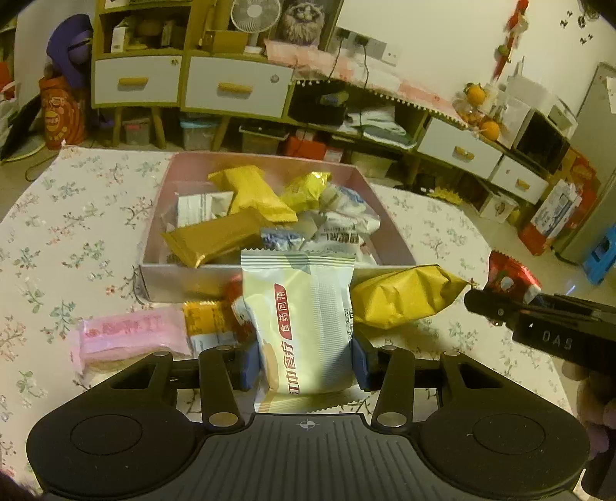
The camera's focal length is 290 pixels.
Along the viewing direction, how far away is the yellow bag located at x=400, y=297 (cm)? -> About 21.4 cm from the camera.
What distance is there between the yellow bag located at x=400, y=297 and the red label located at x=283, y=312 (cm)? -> roughly 11.3 cm
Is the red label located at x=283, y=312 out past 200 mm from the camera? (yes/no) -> no
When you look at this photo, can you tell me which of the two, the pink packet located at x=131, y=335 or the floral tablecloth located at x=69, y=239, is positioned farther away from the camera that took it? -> The floral tablecloth is the more distant one.
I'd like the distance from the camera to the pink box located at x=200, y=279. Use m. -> About 0.213 m.
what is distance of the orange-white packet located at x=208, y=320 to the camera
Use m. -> Around 0.214 m.
